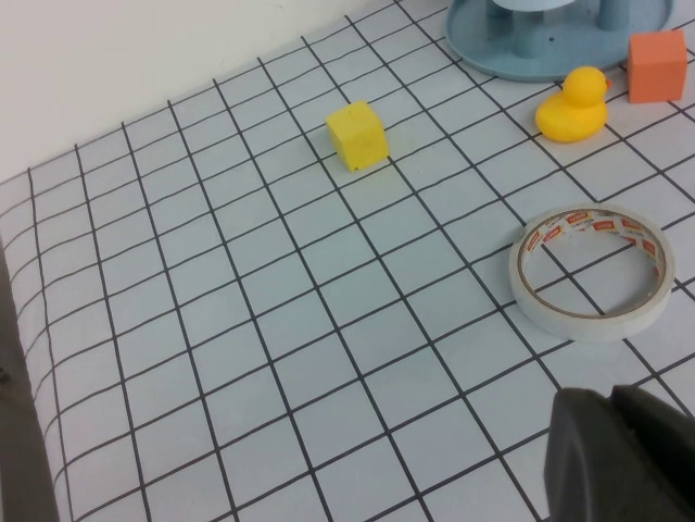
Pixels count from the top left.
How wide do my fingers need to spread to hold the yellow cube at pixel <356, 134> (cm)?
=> 4.0 centimetres.
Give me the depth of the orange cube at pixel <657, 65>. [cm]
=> 46.4 centimetres.
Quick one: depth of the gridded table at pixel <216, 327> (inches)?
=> 17.7 inches.
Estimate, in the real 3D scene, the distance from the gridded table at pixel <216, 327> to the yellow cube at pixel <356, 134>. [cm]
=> 17.3 centimetres.
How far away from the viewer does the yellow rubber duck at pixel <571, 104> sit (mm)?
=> 465 millimetres.
